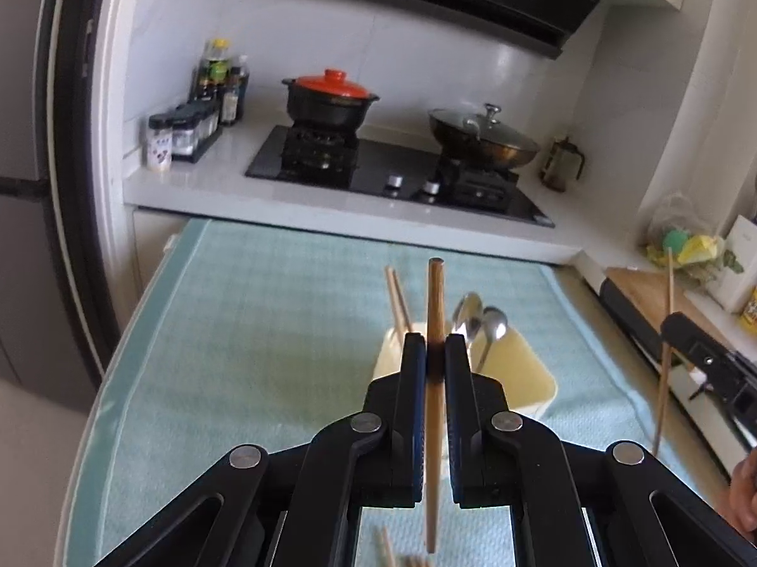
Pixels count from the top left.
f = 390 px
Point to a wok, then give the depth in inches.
(485, 137), 35 inches
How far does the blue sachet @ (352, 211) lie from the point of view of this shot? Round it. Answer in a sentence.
I can't tell, because I don't see any blue sachet.
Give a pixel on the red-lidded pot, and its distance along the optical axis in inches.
(330, 99), 33 inches
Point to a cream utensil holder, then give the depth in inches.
(526, 374), 16 inches
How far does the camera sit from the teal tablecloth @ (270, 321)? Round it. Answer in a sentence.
The teal tablecloth @ (270, 321) sits about 20 inches away.
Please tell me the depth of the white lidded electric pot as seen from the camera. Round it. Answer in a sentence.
I don't see a white lidded electric pot.
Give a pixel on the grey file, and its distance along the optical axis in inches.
This photo doesn't show any grey file.
